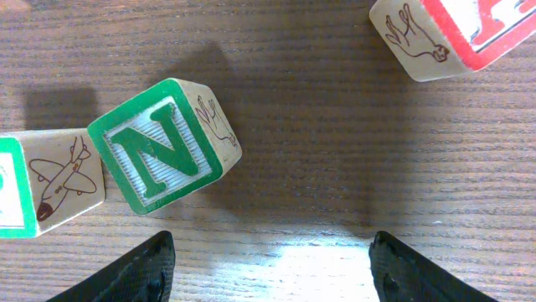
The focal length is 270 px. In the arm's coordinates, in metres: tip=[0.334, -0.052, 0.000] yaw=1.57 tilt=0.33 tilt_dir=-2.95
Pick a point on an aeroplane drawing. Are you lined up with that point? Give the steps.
Aeroplane drawing: pixel (54, 181)
Spot straight below the gripper: (269, 233)
Error right in the image ≈ -0.066 m
Error up in the image ≈ 0.025 m
Image right, in the arm's axes = (cos(yaw), sin(yaw)) = (cos(1.57), sin(1.57)) = (0.001, 1.000)
Image up, in the arm's axes = (-sin(yaw), cos(yaw)) = (-1.000, 0.001)
Move = error right * image right + error up * image up = -0.066 * (0.001, 1.000) + 0.025 * (-1.000, 0.001) = (-0.025, -0.066) m
Target = tip + move = (0.334, -0.052) + (-0.025, -0.066) = (0.309, -0.118) m
Distance to move = sqrt((-0.025)^2 + (-0.066)^2) = 0.071 m
Lined up (within 0.02 m)? 0.071 >= 0.02, so no
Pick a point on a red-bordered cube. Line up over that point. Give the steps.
Red-bordered cube: pixel (453, 33)
Spot straight below the gripper: (269, 233)
Error right in the image ≈ 0.044 m
Error up in the image ≈ 0.065 m
Image right, in the arm's axes = (cos(yaw), sin(yaw)) = (cos(1.57), sin(1.57)) = (0.001, 1.000)
Image up, in the arm's axes = (-sin(yaw), cos(yaw)) = (-1.000, 0.001)
Move = error right * image right + error up * image up = 0.044 * (0.001, 1.000) + 0.065 * (-1.000, 0.001) = (-0.065, 0.044) m
Target = tip + move = (0.334, -0.052) + (-0.065, 0.044) = (0.269, -0.008) m
Distance to move = sqrt((-0.065)^2 + 0.044^2) = 0.078 m
Lined up already (within 0.02 m)? 0.078 >= 0.02, so no
